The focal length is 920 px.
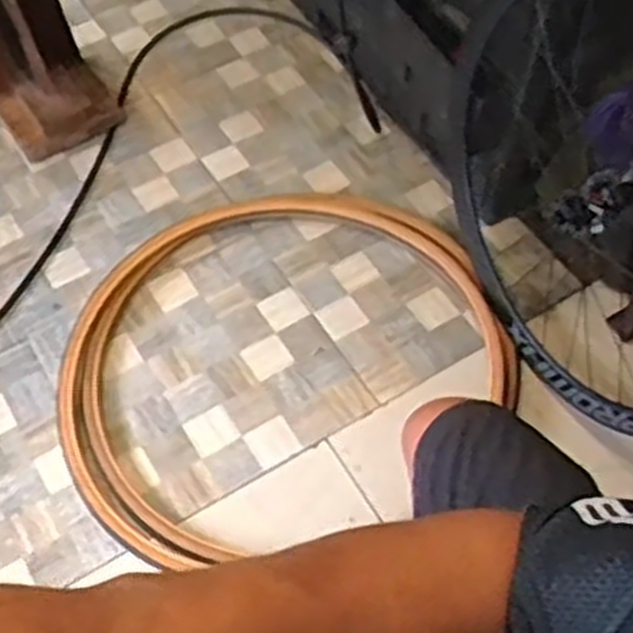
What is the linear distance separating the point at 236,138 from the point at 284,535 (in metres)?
0.753

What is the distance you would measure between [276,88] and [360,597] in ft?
4.930

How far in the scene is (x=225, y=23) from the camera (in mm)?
1858

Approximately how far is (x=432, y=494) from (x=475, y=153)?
79.3 cm

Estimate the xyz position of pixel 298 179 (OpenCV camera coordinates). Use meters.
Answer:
(-0.031, -0.241, 1.612)

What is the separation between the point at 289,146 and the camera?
164.8 centimetres

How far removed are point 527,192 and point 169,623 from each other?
1258 mm

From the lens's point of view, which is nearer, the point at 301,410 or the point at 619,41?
the point at 619,41

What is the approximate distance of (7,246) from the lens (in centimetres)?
155.4

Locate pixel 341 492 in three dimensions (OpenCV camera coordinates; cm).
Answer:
(3.5, 24.3, 126.5)

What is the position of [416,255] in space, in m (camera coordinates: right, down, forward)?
(0.162, -0.099, 1.475)

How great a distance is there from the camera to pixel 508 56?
1305 mm

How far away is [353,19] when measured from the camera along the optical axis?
1573 mm

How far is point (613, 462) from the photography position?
4.145ft

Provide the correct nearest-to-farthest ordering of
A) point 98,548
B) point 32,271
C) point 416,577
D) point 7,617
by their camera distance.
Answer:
point 7,617
point 416,577
point 98,548
point 32,271

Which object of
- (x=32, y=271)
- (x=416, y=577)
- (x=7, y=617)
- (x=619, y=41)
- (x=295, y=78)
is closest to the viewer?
(x=7, y=617)

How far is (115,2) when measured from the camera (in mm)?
1898

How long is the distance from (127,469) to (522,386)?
57.8 centimetres

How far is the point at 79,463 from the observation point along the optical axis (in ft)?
4.269

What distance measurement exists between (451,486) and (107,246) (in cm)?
93.6

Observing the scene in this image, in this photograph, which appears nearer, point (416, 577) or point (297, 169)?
point (416, 577)

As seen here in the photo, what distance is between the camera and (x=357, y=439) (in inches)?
51.28

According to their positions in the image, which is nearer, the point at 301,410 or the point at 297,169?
the point at 301,410
